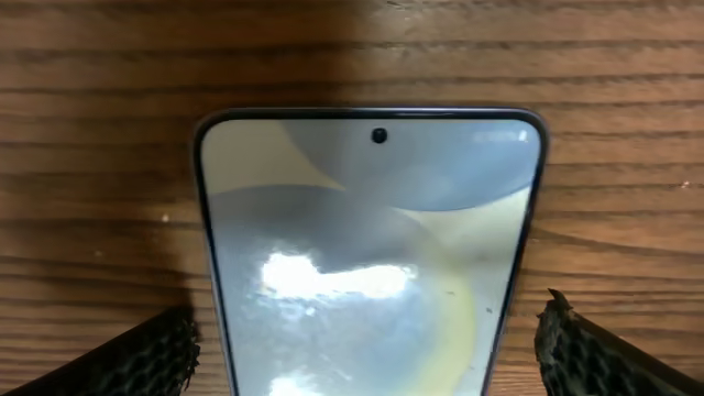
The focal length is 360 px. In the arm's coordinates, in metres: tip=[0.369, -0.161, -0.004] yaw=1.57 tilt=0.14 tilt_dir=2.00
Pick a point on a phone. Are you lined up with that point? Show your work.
Phone: at (367, 202)
Where the gripper would land: (347, 314)
Error right in the image ≈ 0.004 m
Error up in the image ≈ 0.033 m
Image right, in the arm's axes = (cos(yaw), sin(yaw)) = (cos(1.57), sin(1.57)) = (0.001, 1.000)
Image up, in the arm's axes = (-sin(yaw), cos(yaw)) = (-1.000, 0.001)
Move = error right · image right + error up · image up = 0.004 · (0.001, 1.000) + 0.033 · (-1.000, 0.001) = (-0.033, 0.004) m
Goal = tip + move = (0.369, -0.161) + (-0.033, 0.004) = (0.336, -0.157) m
Length of the move = √((-0.033)² + 0.004²) = 0.033 m
Lined up (within 0.02 m)? 0.033 ≥ 0.02, so no
